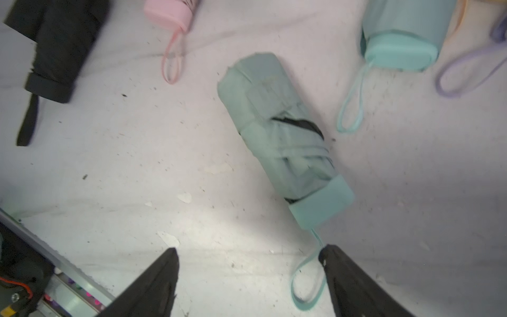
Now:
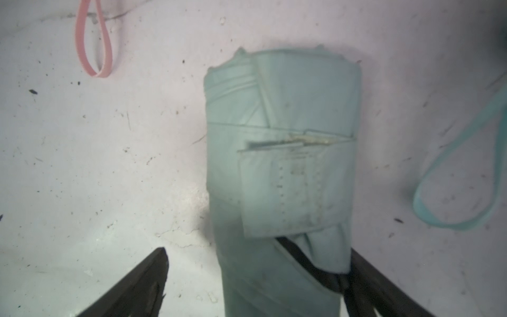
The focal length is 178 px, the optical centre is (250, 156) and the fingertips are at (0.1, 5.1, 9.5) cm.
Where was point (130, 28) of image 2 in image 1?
[188, 60]
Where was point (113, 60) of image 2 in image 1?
[178, 74]
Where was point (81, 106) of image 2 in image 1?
[156, 100]
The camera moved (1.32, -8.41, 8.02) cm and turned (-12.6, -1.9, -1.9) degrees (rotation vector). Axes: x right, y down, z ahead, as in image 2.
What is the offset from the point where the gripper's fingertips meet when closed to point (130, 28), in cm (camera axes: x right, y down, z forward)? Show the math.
Match in image 1: (188, 60)
Lens distortion: small
With the camera's turn undone = (188, 60) rotated by (12.6, 1.9, 1.9) degrees = (189, 1)
Parallax in x = 189 - 130 = 59 px
Pixels from centre = 189 - 250 = -61 px
Depth = (focal length * move right - pixels from centre * move ahead) / parallax = (178 * 1.32 - (-61) * 8.02) / 59 = (234.96 - (-489.22)) / 59 = 724.18 / 59 = 12.3 cm
Right of the camera ≈ -8.4 cm
Down from the camera ≈ -8.2 cm
Offset = (right, down, depth) - fingertips = (-8.4, -8.2, 12.3) - (0.1, 5.1, 9.5) = (-8.5, -13.3, 2.8) cm
Would the fingertips close on that exact spot? no
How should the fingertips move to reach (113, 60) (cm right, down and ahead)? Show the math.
Match in image 1: (178, 74)
Lens distortion: small
With the camera's turn undone = (178, 74) rotated by (12.6, 1.9, 1.9) degrees = (179, 19)
Parallax in x = 179 - 113 = 66 px
Pixels from centre = 179 - 250 = -71 px
Depth = (focal length * move right - pixels from centre * move ahead) / parallax = (178 * 1.32 - (-71) * 8.02) / 66 = (234.96 - (-569.42)) / 66 = 804.38 / 66 = 12.2 cm
Right of the camera ≈ -9.4 cm
Down from the camera ≈ -6.2 cm
Offset = (right, down, depth) - fingertips = (-9.4, -6.2, 12.2) - (0.1, 5.1, 9.5) = (-9.5, -11.3, 2.7) cm
Would the fingertips close on that exact spot? no
